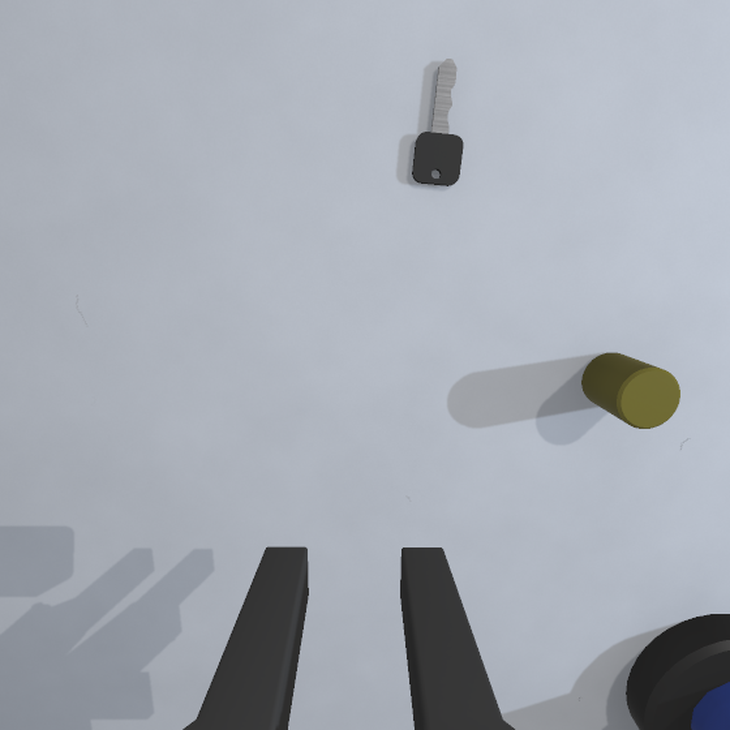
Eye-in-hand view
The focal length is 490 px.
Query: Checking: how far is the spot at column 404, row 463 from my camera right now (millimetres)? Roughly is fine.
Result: The spot at column 404, row 463 sits about 236mm away.
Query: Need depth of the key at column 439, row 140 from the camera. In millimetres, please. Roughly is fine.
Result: 200mm, roughly.
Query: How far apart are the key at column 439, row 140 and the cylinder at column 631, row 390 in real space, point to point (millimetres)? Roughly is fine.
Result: Somewhere around 128mm.
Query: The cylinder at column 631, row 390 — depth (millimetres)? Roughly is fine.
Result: It's about 195mm away.
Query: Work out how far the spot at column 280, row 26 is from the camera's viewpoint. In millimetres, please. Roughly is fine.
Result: 193mm.
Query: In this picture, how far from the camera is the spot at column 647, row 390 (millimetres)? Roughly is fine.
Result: Close to 195mm.
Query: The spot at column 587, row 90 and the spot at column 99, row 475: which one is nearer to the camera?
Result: The spot at column 587, row 90 is nearer.
